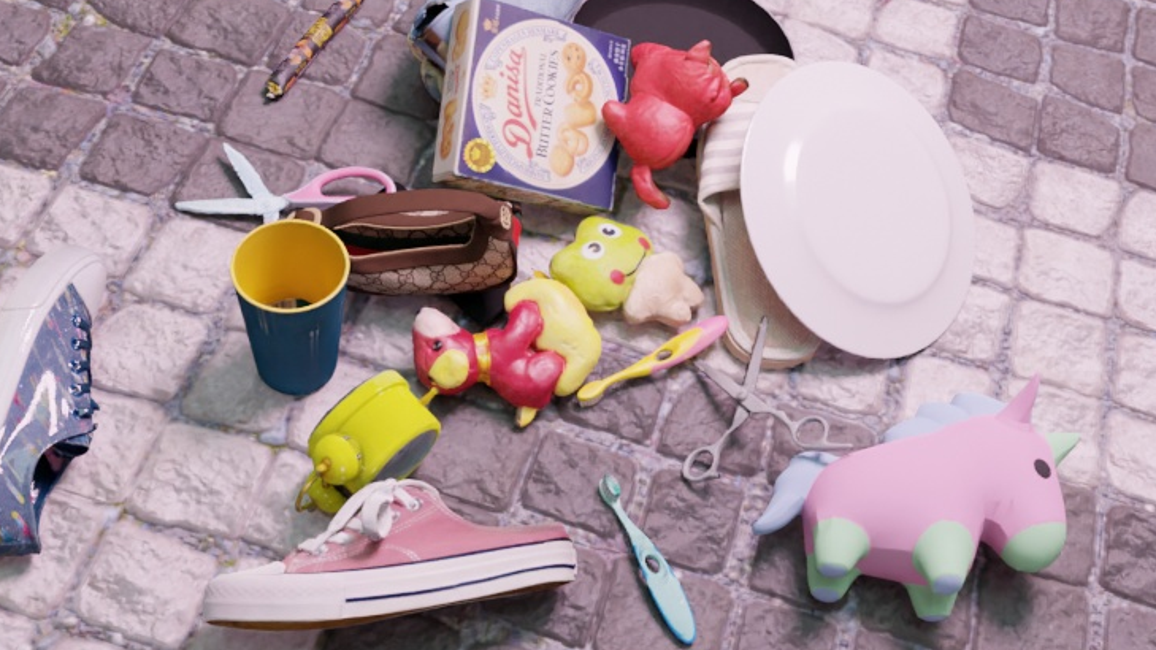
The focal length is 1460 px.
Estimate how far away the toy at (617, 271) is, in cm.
113.0
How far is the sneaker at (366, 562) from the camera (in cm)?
93.8
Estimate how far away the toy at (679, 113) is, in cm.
114.2
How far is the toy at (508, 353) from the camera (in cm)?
106.1
